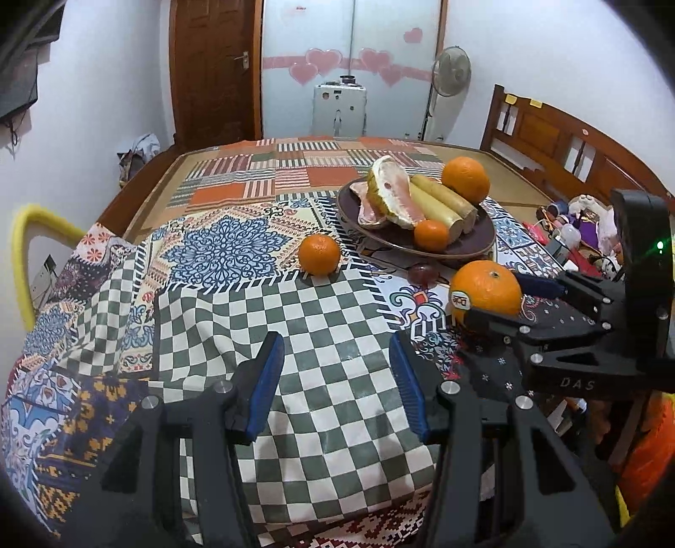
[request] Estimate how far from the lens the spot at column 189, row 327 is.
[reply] 6.8 in
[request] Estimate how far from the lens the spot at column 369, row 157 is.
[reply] 40.4 in
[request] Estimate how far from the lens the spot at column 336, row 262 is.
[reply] 8.8 in
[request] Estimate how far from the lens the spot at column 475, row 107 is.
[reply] 57.1 in
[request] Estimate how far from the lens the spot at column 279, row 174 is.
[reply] 33.1 in
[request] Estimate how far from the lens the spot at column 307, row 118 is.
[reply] 72.0 in
